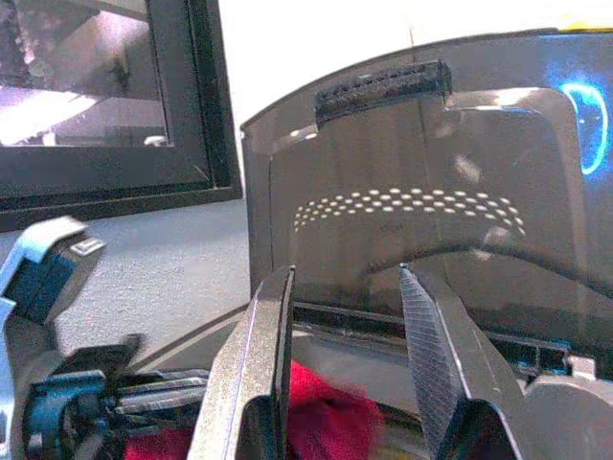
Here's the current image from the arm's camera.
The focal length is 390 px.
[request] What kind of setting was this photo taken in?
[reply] It looks like an indoor spot beside a pale wall and a dark-framed window.
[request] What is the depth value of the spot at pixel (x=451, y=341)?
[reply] 7.6cm.
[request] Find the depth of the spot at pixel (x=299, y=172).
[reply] 49.8cm.
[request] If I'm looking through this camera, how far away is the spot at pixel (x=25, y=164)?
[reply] 49.5cm.
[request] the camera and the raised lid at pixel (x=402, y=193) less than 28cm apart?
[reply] No.
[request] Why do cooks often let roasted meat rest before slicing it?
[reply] Resting helps the meat keep more of its juices when it is cut.
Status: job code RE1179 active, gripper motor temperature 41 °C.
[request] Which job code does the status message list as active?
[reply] The active job code is RE1179.
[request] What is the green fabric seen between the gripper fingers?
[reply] The fabric there is red, not green.
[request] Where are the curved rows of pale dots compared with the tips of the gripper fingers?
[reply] The rows of pale dots are above the fingertips, on the upright grey panel.
